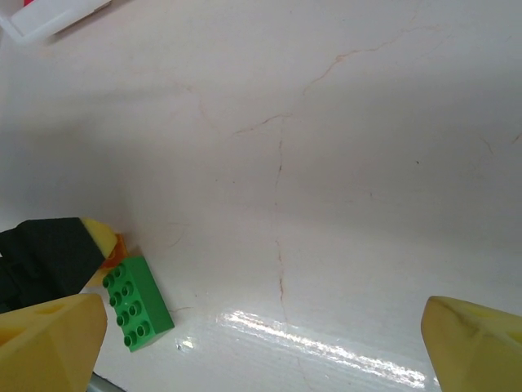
the spot at pixel (x=266, y=86) camera distance (mm)	217
the bench at (x=343, y=162) depth estimate (mm)	188
the green brick at (x=138, y=304) to the spot at pixel (x=376, y=240) depth separation (mm)	59
straight-line distance the spot at pixel (x=266, y=86) to the bench at (x=343, y=162) (mm)	77
the spot at pixel (x=485, y=376) distance to camera (mm)	70
